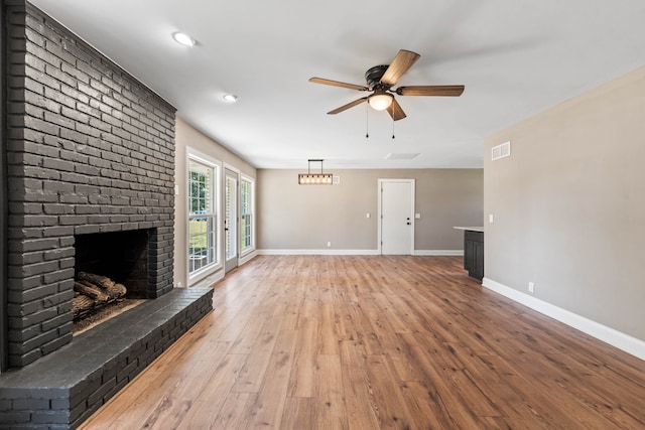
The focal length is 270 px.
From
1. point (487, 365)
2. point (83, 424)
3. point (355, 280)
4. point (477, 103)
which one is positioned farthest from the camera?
point (355, 280)

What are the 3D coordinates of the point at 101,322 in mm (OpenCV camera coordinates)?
(-1798, 877, 2225)

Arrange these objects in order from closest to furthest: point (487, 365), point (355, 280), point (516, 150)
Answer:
point (487, 365), point (516, 150), point (355, 280)

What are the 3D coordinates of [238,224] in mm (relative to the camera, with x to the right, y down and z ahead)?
(-1840, 198, 5984)

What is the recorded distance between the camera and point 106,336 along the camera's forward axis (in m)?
1.98

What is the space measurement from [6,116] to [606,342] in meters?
4.85

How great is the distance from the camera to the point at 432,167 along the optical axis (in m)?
7.48

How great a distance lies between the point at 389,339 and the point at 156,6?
3.06 metres

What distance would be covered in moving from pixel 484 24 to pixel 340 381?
2590mm

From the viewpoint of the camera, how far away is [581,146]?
112 inches

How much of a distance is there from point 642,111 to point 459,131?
1.99 m

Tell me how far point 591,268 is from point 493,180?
6.08 ft

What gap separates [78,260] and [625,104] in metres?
5.15

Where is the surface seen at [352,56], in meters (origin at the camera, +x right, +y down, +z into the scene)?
(0.23, -1.24, 2.14)

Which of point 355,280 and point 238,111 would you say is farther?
point 355,280

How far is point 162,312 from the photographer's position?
249 centimetres

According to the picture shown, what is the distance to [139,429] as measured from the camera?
4.91 feet

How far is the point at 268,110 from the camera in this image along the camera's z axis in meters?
3.27

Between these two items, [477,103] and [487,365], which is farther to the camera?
[477,103]

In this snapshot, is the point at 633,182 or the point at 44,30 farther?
the point at 633,182

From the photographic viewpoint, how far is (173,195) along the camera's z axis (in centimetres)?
327

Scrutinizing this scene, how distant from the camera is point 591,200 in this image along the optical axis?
8.93ft

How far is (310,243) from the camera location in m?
7.70
